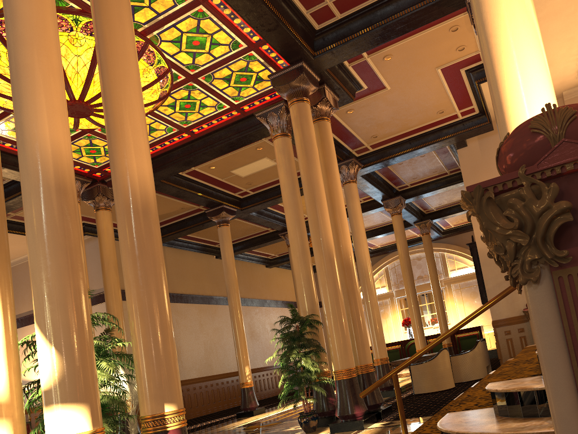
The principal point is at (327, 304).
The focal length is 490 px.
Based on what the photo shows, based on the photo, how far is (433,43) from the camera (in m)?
8.60

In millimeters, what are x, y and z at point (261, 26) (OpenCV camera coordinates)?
(-997, -3931, 6941)

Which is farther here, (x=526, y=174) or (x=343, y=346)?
(x=343, y=346)

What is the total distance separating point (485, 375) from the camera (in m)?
11.9

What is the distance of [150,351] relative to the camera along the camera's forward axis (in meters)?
4.02

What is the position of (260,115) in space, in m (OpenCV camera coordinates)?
(-1.31, -3.53, 9.18)

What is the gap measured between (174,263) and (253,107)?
9.06 meters

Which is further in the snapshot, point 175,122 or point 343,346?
point 175,122

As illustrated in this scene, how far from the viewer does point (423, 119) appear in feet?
37.5

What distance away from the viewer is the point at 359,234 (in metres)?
12.1

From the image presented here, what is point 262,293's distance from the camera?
22.3 metres

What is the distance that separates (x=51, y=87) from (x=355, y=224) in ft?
29.5

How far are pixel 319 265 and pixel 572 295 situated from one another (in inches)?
264

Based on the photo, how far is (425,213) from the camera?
19699mm

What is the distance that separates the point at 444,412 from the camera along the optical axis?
164 inches

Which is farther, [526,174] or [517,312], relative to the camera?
[517,312]

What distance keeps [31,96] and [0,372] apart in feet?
6.60

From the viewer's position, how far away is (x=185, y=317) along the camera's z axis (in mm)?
17350

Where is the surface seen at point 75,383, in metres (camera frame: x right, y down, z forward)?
(-1.68, 0.53, 3.28)

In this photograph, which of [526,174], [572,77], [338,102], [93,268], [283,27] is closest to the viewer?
[526,174]

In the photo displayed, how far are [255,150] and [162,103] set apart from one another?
304cm

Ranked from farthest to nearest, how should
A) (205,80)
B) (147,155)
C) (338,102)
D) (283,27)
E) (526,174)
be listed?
(338,102)
(205,80)
(283,27)
(147,155)
(526,174)

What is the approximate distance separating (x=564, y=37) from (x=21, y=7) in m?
9.31
